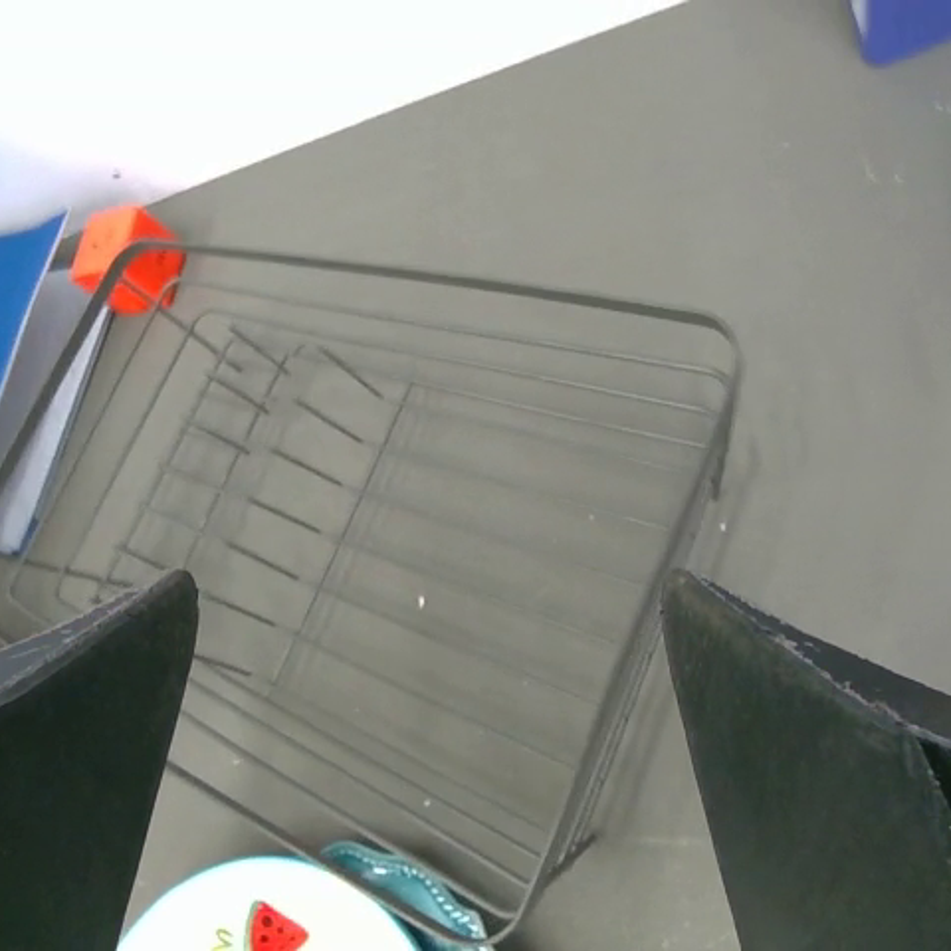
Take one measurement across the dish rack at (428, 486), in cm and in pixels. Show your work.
Actual span ≈ 35.7 cm
Edges: (224, 803), (458, 279)
Span in the image = sqrt((458 - 224)^2 + (803 - 279)^2) = 574 px
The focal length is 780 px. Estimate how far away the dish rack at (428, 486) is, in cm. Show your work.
Depth = focal length * actual span / span in the image = 780 * 35.7 / 574 = 48.5 cm
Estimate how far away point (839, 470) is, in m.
0.370
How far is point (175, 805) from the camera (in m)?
0.467
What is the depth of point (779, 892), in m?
0.099
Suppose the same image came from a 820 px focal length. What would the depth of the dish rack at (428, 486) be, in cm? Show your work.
Depth = focal length * actual span / span in the image = 820 * 35.7 / 574 = 51.0 cm
